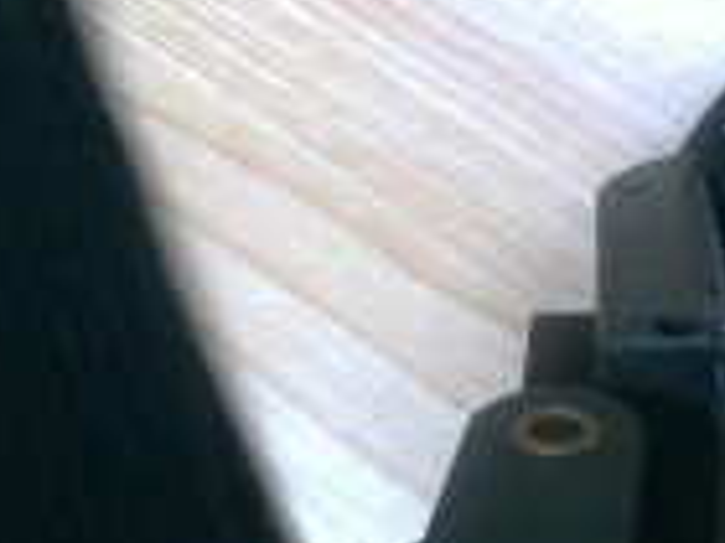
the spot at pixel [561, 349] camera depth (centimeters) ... 9
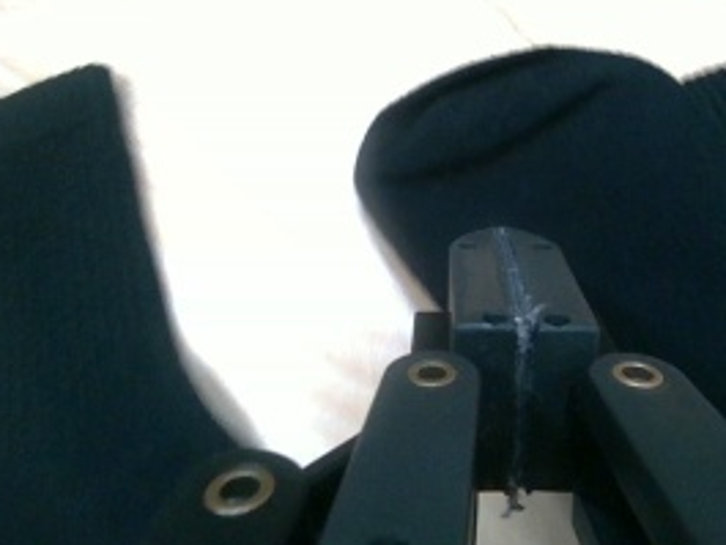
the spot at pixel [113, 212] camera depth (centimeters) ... 16
